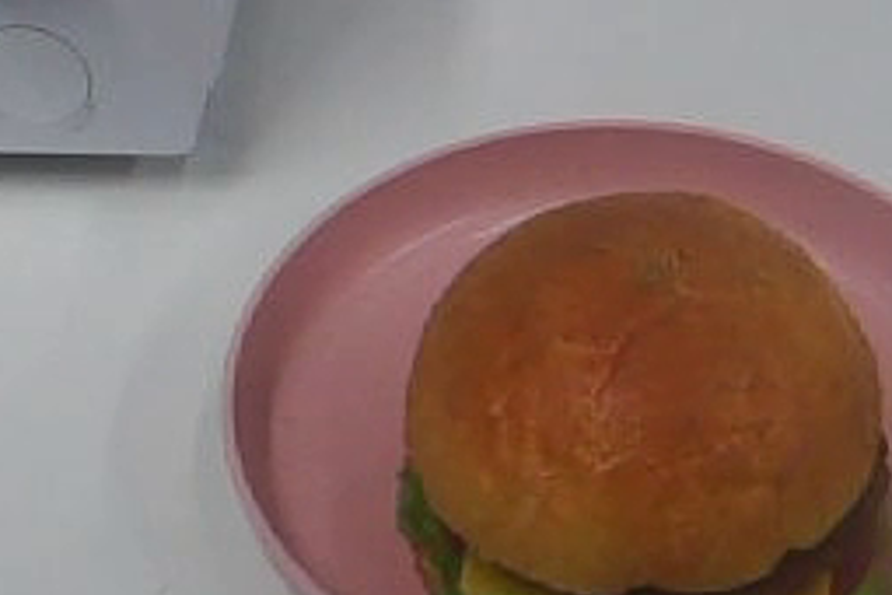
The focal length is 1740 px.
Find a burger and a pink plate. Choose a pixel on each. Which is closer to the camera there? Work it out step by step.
Burger: at (641, 484), depth ≈ 34.7 cm
Pink plate: at (334, 323), depth ≈ 48.6 cm
Compare the depths: 34.7 < 48.6
Answer: burger
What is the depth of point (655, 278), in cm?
36.0
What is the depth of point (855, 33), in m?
0.589
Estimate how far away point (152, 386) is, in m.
0.487
